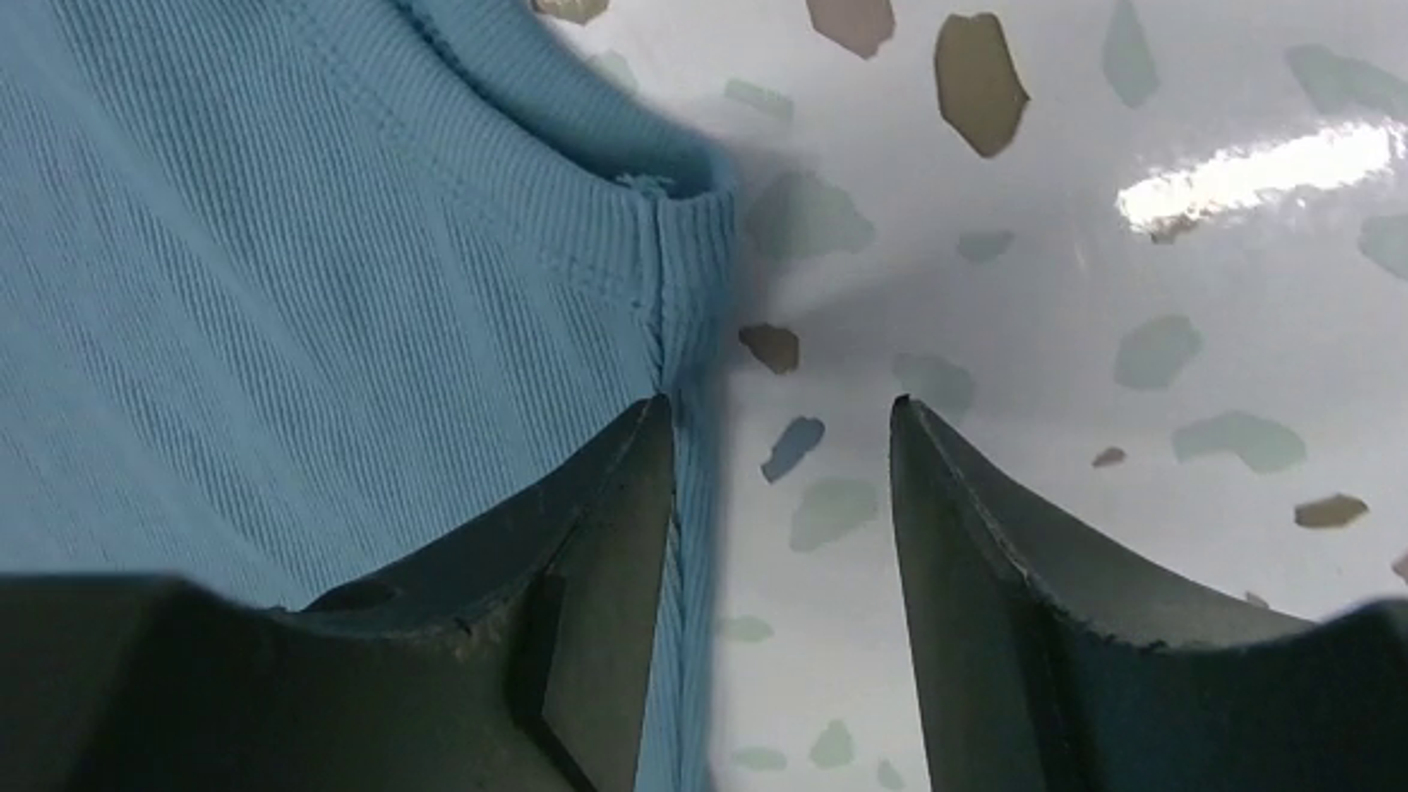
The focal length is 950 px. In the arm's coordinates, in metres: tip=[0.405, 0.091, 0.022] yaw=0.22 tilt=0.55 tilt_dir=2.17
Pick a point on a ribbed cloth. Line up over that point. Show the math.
Ribbed cloth: pixel (349, 255)
Where the gripper would land: (795, 386)
Offset right in the image ≈ -0.080 m
Offset up in the image ≈ 0.020 m
Image right, in the arm's axes = (cos(yaw), sin(yaw)) = (cos(0.22), sin(0.22)) = (0.976, 0.218)
Image up, in the arm's axes = (-sin(yaw), cos(yaw)) = (-0.218, 0.976)
Move = offset right · image right + offset up · image up = -0.080 · (0.976, 0.218) + 0.020 · (-0.218, 0.976) = (-0.082, 0.002) m
Target = tip + move = (0.405, 0.091) + (-0.082, 0.002) = (0.323, 0.093) m
Distance to move = √((-0.082)² + 0.002²) = 0.082 m
Lined up to begin with (within 0.02 m)? 0.082 ≥ 0.02, so no
